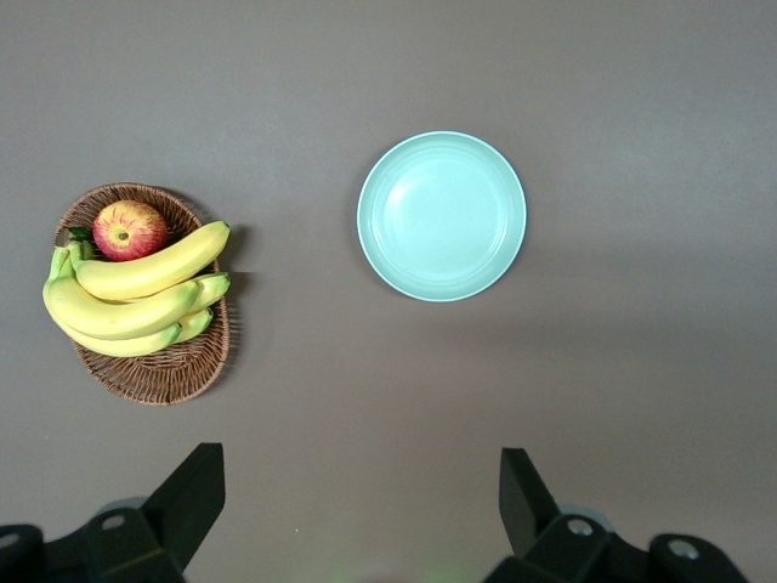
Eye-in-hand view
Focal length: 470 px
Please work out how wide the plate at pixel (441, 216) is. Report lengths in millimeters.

Something like 201 mm.

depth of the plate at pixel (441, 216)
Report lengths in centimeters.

The camera is 57.0 cm from the plate at pixel (441, 216).

